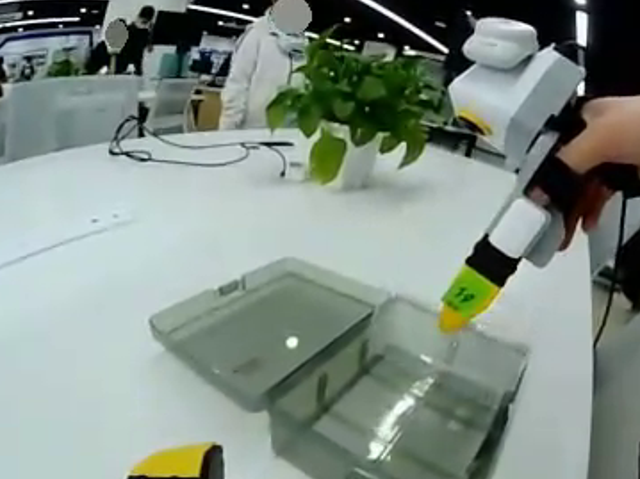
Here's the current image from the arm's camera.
Prompt: I'm wondering how far the surface at <191, 412> is from the surface at <309, 198>.
[A] 806 mm
[B] 1375 mm
[C] 473 mm
Response: C

Prompt: Depth estimate for the surface at <389, 143>, please.
[A] 776 mm
[B] 370 mm
Response: A

Prompt: Distance, the surface at <573, 250> to the surface at <163, 118>?
[A] 2796 mm
[B] 4615 mm
Response: A

Prompt: Compare the surface at <163, 118> with the surface at <491, 387>: which one is closer to the camera?
[A] the surface at <163, 118>
[B] the surface at <491, 387>
Response: B

Prompt: Looking at this photo, is the surface at <573, 250> or the surface at <216, 15> farther from where the picture was taken?
[A] the surface at <216, 15>
[B] the surface at <573, 250>
Response: A

Prompt: Which object has the greater depth, the surface at <309, 198> or the surface at <191, 412>?
[A] the surface at <309, 198>
[B] the surface at <191, 412>
Response: A

